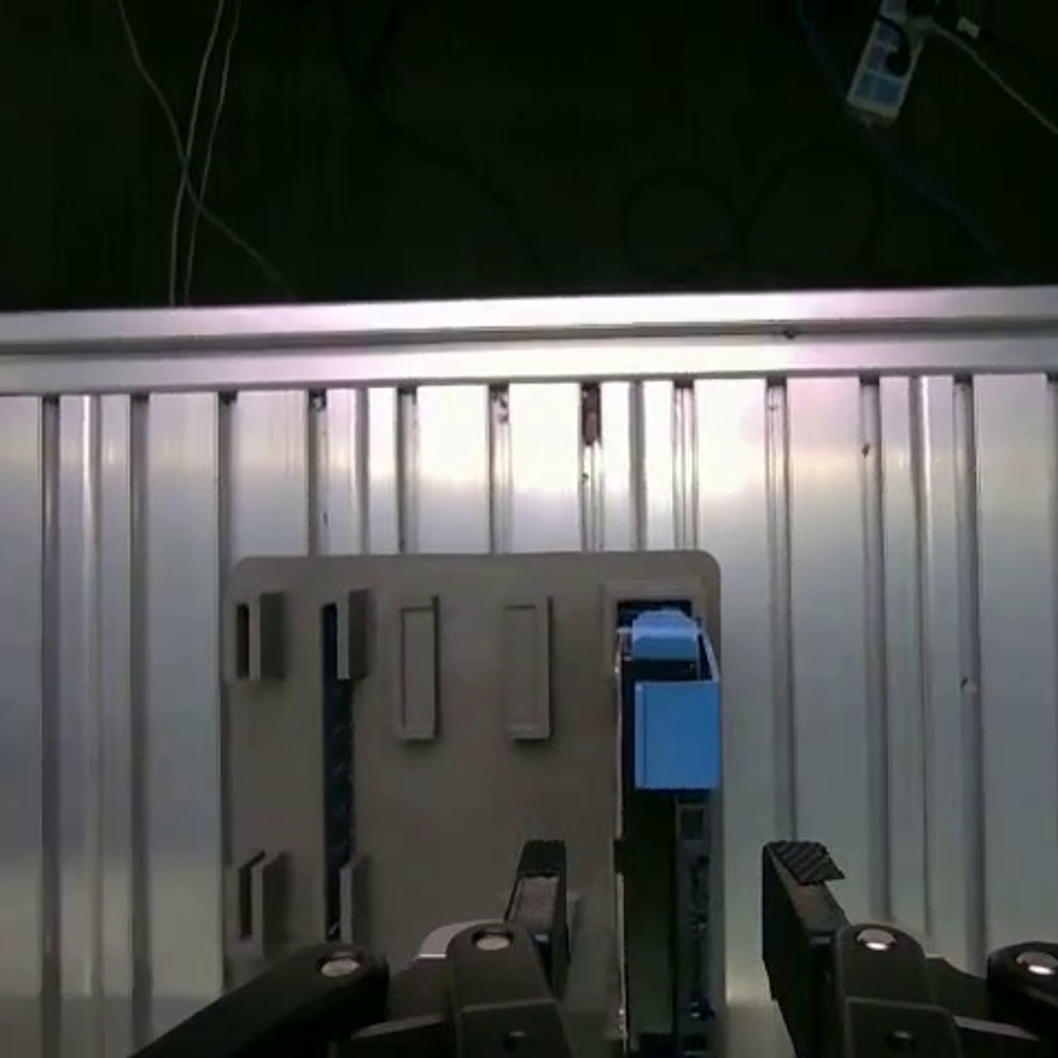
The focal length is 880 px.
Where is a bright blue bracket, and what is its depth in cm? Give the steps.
Pixel: (675, 710)
Edges: (675, 611), (675, 790)
Size in the image = 790 − 611 = 179 px
Actual size ≈ 4.3 cm
Depth = focal length × actual size / size in the image = 880 × 4.3 / 179 = 21.1 cm
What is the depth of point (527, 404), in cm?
37.9
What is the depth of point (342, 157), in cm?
122.9
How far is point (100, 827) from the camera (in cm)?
37.8
